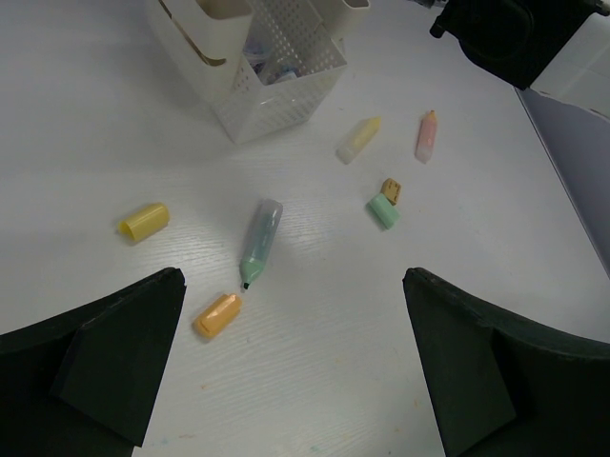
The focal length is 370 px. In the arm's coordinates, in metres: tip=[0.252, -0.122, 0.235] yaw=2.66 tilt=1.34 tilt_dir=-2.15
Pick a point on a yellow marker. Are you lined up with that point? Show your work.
Yellow marker: at (211, 323)
Spot straight below the gripper: (199, 347)
Offset right in the image: about 0.005 m
Offset up in the image: about 0.020 m
Image right, in the arm's axes = (cos(yaw), sin(yaw)) = (cos(2.66), sin(2.66)) = (-0.886, 0.463)
Image up, in the arm's axes = (-sin(yaw), cos(yaw)) = (-0.463, -0.886)
Move = offset right * image right + offset up * image up = 0.005 * (-0.886, 0.463) + 0.020 * (-0.463, -0.886) = (-0.014, -0.015) m
Goal = tip + move = (0.252, -0.122) + (-0.014, -0.015) = (0.238, -0.137) m
Distance to move = sqrt((-0.014)^2 + (-0.015)^2) = 0.021 m
Lined up (within 0.02 m)? 0.021 >= 0.02, so no
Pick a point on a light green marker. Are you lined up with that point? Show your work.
Light green marker: at (270, 213)
Spot straight below the gripper: (199, 347)
Offset right in the image: about 0.056 m
Offset up in the image: about 0.142 m
Image right, in the arm's axes = (cos(yaw), sin(yaw)) = (cos(2.66), sin(2.66)) = (-0.886, 0.463)
Image up, in the arm's axes = (-sin(yaw), cos(yaw)) = (-0.463, -0.886)
Move = offset right * image right + offset up * image up = 0.056 * (-0.886, 0.463) + 0.142 * (-0.463, -0.886) = (-0.115, -0.100) m
Goal = tip + move = (0.252, -0.122) + (-0.115, -0.100) = (0.137, -0.222) m
Distance to move = sqrt((-0.115)^2 + (-0.100)^2) = 0.152 m
Lined up (within 0.02 m)? 0.152 >= 0.02, so no
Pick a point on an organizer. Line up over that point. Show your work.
Organizer: at (251, 109)
Spot straight below the gripper: (199, 347)
Offset right in the image: about 0.012 m
Offset up in the image: about 0.221 m
Image right, in the arm's axes = (cos(yaw), sin(yaw)) = (cos(2.66), sin(2.66)) = (-0.886, 0.463)
Image up, in the arm's axes = (-sin(yaw), cos(yaw)) = (-0.463, -0.886)
Move = offset right * image right + offset up * image up = 0.012 * (-0.886, 0.463) + 0.221 * (-0.463, -0.886) = (-0.113, -0.190) m
Goal = tip + move = (0.252, -0.122) + (-0.113, -0.190) = (0.139, -0.312) m
Distance to move = sqrt((-0.113)^2 + (-0.190)^2) = 0.221 m
Lined up already (within 0.02 m)? 0.221 >= 0.02, so no
